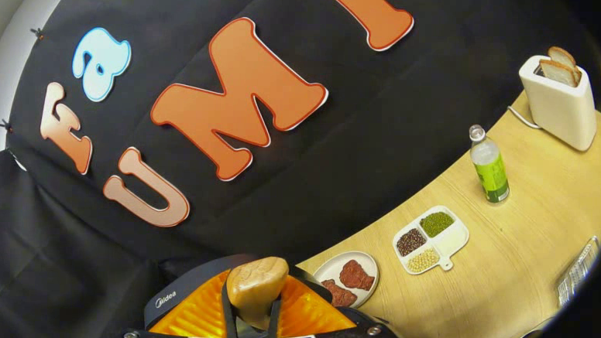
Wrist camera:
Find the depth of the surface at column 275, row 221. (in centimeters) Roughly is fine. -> 70
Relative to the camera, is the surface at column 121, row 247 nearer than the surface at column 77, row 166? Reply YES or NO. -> NO.
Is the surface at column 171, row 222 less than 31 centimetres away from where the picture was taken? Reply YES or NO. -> NO.
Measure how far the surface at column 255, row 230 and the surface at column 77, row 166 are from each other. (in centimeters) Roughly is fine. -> 68
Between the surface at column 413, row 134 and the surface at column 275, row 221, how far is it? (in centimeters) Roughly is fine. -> 47
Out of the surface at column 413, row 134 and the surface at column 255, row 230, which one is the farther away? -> surface at column 255, row 230
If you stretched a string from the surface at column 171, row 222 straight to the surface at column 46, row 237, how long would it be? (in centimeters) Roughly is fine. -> 55
